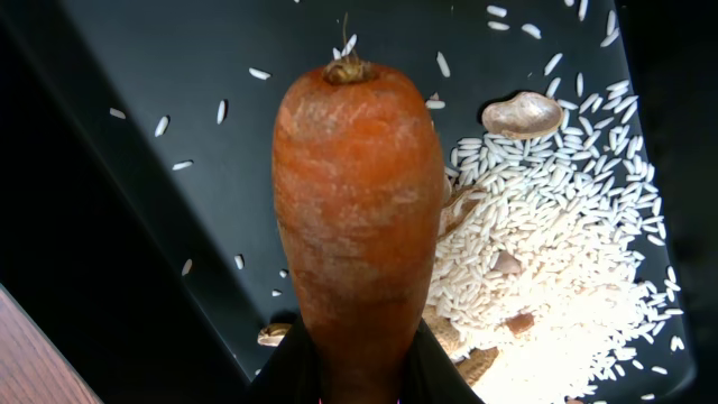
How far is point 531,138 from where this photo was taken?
0.380ft

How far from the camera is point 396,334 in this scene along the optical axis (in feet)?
0.240

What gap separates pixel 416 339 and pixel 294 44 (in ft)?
0.290

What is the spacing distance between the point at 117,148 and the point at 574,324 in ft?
0.566

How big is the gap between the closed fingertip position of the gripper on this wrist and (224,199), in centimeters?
6.3

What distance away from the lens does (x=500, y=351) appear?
13.3cm

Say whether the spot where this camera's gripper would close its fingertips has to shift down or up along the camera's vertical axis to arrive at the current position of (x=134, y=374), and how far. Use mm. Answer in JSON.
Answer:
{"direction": "down", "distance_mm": 18}

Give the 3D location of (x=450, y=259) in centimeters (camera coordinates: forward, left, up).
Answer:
(12.2, -3.0, -1.9)

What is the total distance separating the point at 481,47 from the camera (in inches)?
4.26

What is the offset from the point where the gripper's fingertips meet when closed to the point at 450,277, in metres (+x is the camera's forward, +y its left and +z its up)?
(0.028, -0.032, 0.008)

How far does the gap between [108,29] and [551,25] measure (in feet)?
0.433

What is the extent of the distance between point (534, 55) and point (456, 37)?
0.025 metres

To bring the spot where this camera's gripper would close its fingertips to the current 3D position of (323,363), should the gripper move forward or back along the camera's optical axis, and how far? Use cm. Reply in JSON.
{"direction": "back", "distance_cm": 1.7}

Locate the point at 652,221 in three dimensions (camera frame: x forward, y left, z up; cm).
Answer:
(12.6, -10.2, -0.6)

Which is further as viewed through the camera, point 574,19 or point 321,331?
point 574,19

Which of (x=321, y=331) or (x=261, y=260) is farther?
(x=261, y=260)

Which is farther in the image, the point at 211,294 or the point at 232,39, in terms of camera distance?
the point at 211,294

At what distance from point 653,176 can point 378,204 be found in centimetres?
11.4

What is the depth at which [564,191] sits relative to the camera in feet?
0.396

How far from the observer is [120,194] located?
4.79 inches

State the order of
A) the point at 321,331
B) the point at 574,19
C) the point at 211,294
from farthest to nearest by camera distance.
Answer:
the point at 211,294 → the point at 574,19 → the point at 321,331

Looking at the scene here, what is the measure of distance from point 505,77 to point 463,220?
0.046 m

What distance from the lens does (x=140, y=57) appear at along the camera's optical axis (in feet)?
0.362

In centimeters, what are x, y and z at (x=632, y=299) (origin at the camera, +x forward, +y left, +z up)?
(13.4, -10.1, -3.6)

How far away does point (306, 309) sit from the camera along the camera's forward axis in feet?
0.241

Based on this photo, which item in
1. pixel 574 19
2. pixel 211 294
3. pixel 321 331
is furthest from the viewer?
pixel 211 294

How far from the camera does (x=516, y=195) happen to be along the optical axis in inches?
4.72
